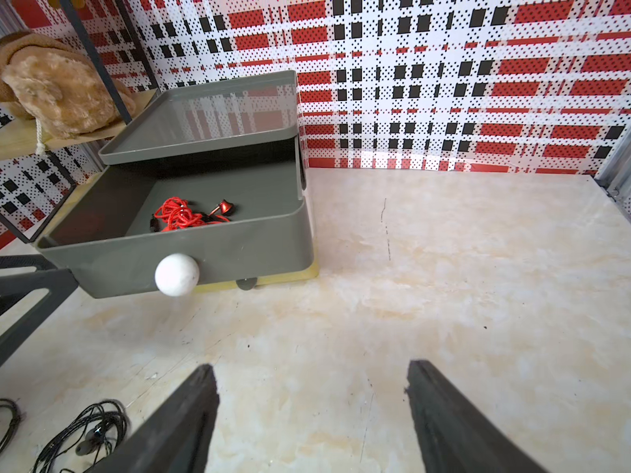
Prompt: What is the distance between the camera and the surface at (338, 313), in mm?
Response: approximately 356 millimetres

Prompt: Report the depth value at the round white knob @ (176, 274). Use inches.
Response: approximately 7.2 inches

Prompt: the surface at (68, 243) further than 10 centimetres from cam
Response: yes

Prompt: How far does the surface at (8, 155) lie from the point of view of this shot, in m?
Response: approximately 0.414 metres

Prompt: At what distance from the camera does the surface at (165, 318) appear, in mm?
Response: approximately 376 millimetres

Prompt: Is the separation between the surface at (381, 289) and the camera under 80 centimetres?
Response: yes

